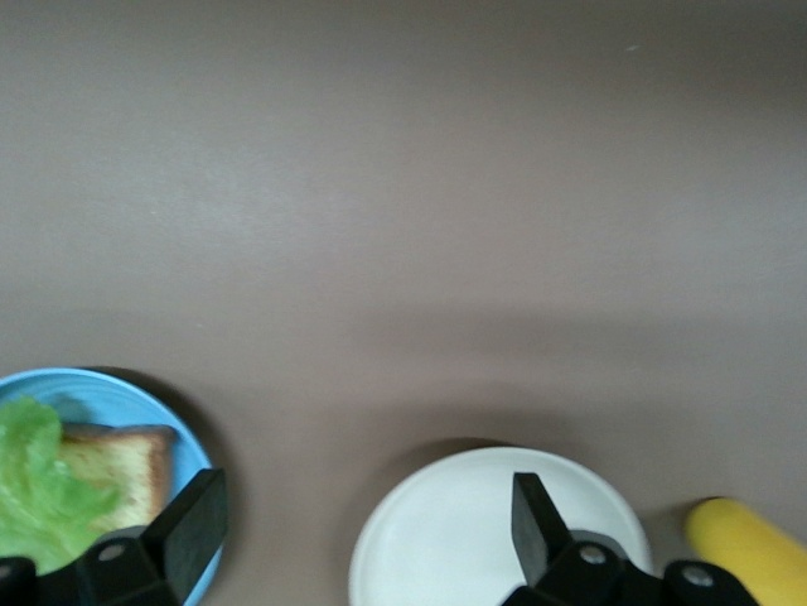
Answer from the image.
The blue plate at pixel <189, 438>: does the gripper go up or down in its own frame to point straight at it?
Down

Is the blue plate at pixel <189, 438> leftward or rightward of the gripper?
Left

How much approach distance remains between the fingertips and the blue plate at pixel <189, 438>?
144 millimeters

